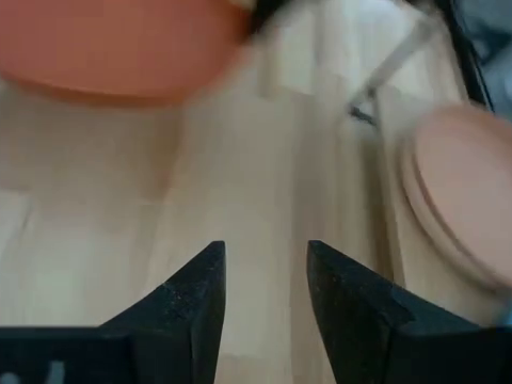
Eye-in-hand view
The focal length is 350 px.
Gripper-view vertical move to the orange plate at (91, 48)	up
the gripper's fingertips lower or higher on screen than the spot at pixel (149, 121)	lower
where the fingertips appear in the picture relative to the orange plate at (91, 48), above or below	below
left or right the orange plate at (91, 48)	left
